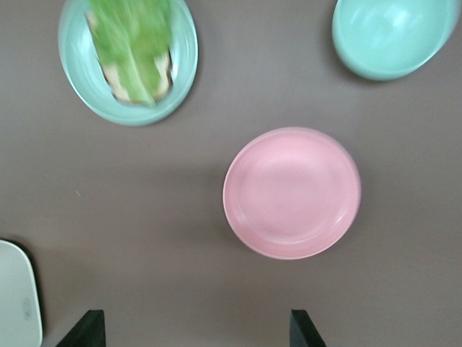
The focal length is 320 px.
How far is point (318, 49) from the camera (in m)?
0.43
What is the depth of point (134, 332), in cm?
58.2
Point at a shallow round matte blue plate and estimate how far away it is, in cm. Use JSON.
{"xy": [383, 38], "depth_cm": 41.5}
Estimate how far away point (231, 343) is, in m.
0.56
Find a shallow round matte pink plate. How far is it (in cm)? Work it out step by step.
Pixel: (292, 190)
Edges: (243, 241), (340, 144)
Size in the image = sqrt((340 - 243)^2 + (241 - 144)^2) = 137 px
Real size ≈ 20.2 cm
Distance = focal length * real size / size in the image = 320 * 20.2 / 137 = 47.2 cm
